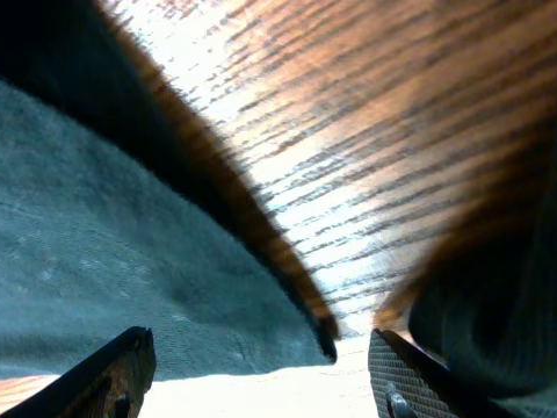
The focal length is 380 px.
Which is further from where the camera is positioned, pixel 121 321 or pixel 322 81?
pixel 121 321

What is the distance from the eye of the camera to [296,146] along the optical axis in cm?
6.9

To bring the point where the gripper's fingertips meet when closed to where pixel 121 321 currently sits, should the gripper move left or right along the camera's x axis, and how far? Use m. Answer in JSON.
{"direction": "left", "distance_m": 0.041}

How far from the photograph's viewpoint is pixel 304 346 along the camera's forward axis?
10.0 cm

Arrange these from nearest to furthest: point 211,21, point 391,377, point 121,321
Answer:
point 211,21, point 391,377, point 121,321

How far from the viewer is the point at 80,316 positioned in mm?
109

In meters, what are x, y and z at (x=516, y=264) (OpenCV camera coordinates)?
(0.043, 0.010, 0.069)

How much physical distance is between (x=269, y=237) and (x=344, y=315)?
30 millimetres

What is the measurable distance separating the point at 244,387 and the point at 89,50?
0.377ft

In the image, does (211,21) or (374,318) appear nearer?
(211,21)

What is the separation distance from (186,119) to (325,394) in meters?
0.100

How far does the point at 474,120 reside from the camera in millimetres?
60

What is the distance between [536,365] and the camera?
0.065 meters

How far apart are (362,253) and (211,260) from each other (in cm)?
3.4

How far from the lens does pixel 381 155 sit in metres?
0.067

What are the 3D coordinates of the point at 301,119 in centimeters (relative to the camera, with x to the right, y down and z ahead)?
(0.4, -1.6, 6.6)

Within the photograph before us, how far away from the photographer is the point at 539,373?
6.5 cm

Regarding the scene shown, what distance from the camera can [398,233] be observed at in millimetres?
76

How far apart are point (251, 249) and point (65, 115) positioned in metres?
0.046

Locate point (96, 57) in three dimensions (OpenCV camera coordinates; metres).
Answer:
(-0.031, -0.026, 0.063)

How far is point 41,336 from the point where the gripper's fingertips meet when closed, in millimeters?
81

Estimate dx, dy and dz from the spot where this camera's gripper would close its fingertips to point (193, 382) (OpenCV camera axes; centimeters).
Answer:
(-2.7, 2.9, 4.1)

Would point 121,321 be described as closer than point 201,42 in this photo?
No

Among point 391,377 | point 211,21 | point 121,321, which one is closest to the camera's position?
point 211,21

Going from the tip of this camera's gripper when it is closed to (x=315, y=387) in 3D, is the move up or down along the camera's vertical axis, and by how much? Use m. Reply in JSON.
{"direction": "down", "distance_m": 0.023}

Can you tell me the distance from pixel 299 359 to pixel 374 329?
0.023m

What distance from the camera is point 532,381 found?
66mm
